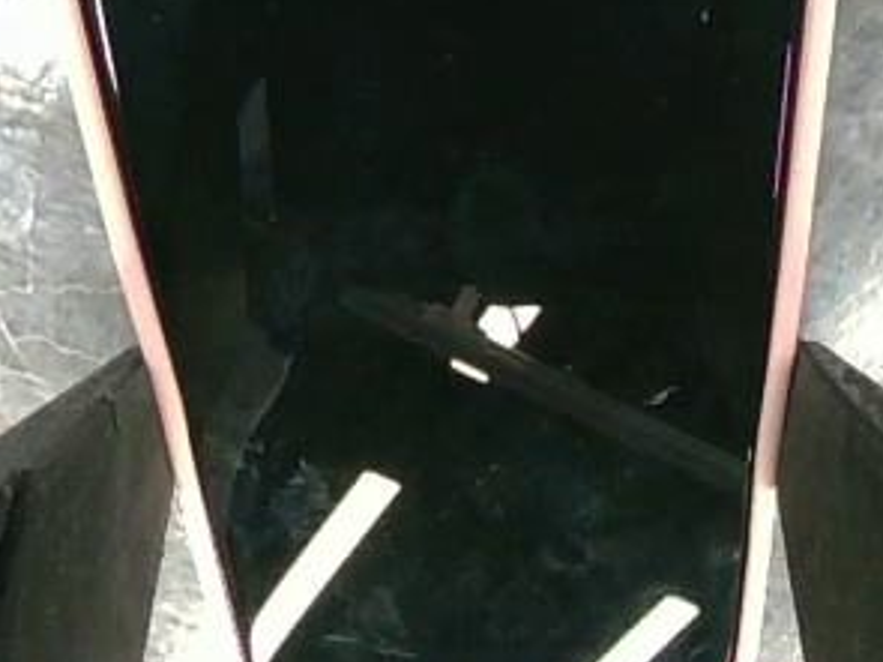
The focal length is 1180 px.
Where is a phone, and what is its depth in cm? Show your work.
Position in the image: (432, 103)
Opposite edges: (86, 154), (822, 120)
Span in pixels = √((822 - 86)² + (154 - 120)²) = 737 px
True span ≈ 7.6 cm
Depth = focal length · true span / span in pixels = 1180 · 7.6 / 737 = 12.2 cm
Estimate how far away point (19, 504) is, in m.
0.096
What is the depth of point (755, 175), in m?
0.123
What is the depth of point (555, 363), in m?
0.136
